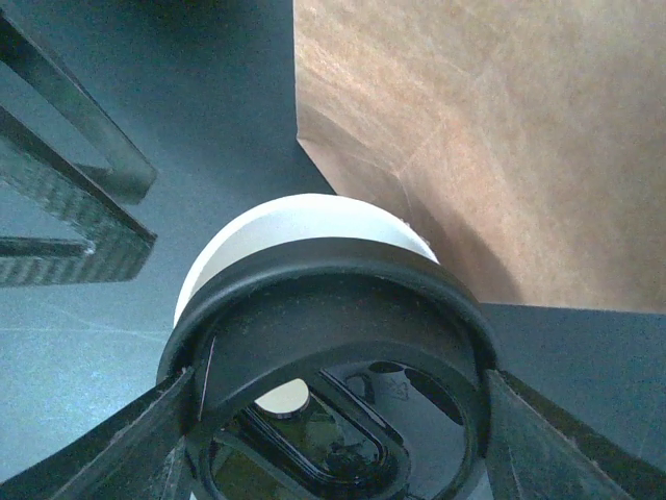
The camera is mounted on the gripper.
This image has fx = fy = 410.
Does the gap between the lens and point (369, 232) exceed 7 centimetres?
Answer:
yes
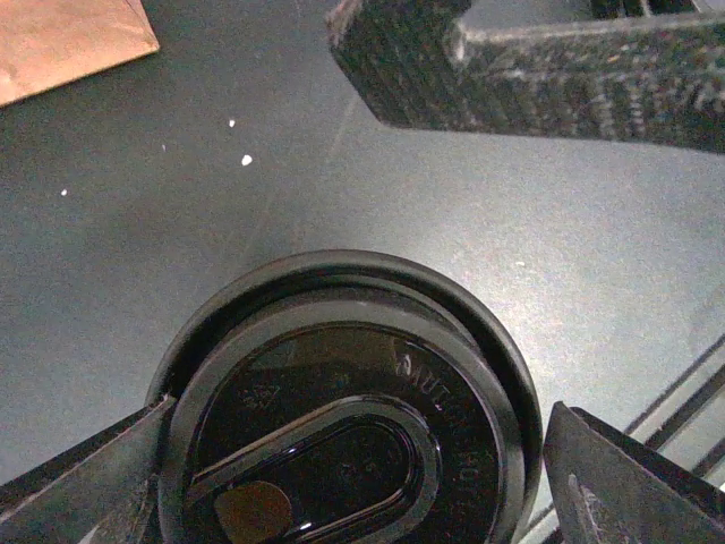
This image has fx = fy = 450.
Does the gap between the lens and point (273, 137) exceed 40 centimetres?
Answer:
no
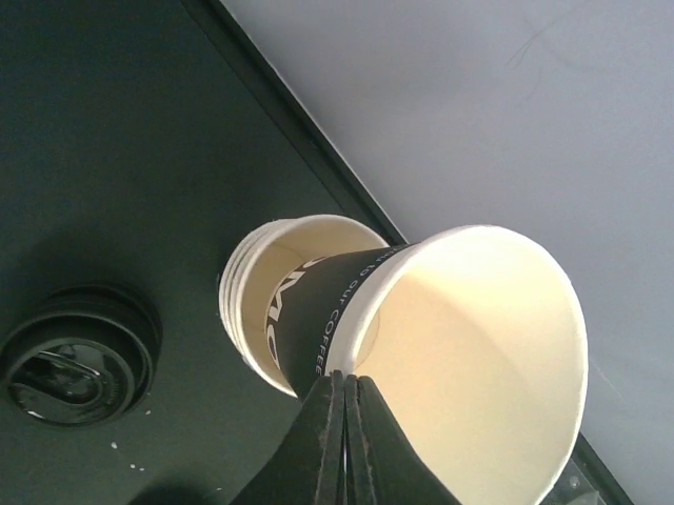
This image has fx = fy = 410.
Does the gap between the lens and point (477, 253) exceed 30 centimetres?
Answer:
no
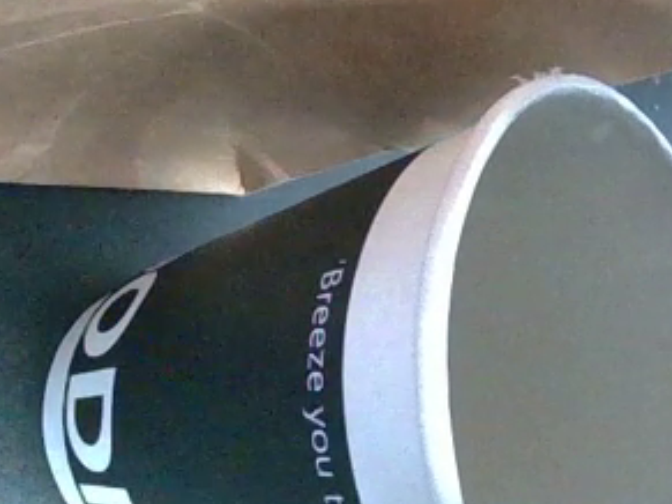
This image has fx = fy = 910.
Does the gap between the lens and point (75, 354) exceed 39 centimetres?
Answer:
no
